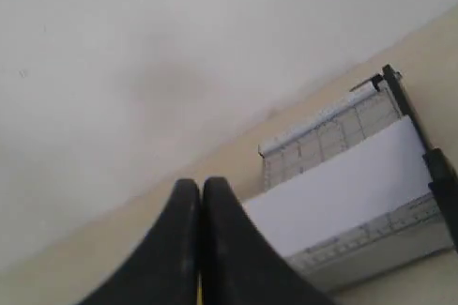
### Quick one: lateral offset from the jaws to the paper seen at (346, 191)? I need it in m. Digits only. Count right as positive.
+0.140

### The paper seen at (346, 191) — how far ahead of the fingertips along the approach axis? I need it in m. Digits only.
0.276

